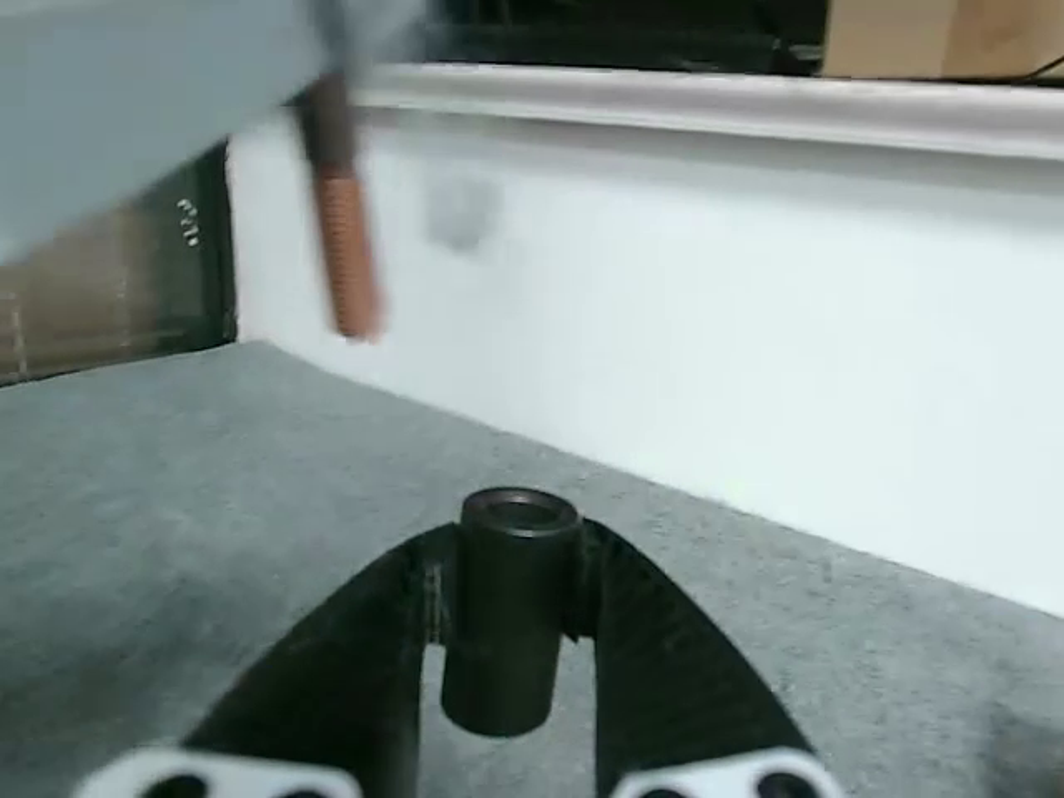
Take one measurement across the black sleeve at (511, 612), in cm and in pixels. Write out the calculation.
Physical size ≈ 2.0 cm
Edges: (443, 610), (573, 614)
Size in pixels = √((573 - 443)² + (614 - 610)²) = 130 px
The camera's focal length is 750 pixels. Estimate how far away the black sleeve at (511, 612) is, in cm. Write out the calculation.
Distance from the camera = focal length × physical size / size in pixels = 750 × 2.0 / 130 = 11.5 cm
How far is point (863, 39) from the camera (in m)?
0.384
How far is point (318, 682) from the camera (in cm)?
8.3
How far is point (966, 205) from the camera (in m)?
0.389
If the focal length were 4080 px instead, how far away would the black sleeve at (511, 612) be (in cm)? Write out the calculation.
Distance from the camera = focal length × physical size / size in pixels = 4080 × 2.0 / 130 = 62.8 cm
